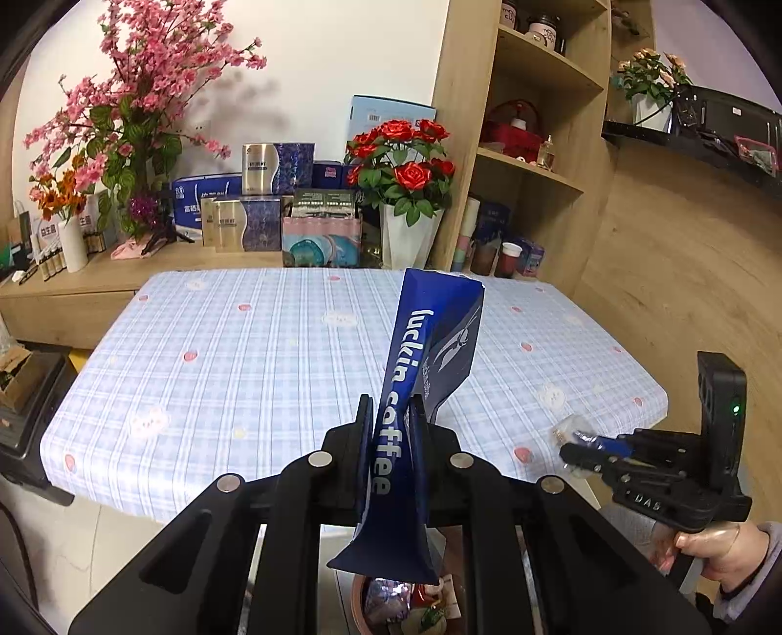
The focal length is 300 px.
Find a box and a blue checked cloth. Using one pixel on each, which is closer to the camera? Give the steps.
Box: at (313, 241), depth ≈ 70.6 cm
Blue checked cloth: at (218, 373), depth ≈ 38.6 cm
Depths: 38.6 < 70.6
Answer: blue checked cloth
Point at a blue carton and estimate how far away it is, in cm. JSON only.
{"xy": [188, 190], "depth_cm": 76.5}
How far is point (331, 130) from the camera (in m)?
0.85
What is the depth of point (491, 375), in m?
0.48
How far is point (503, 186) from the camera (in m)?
1.03
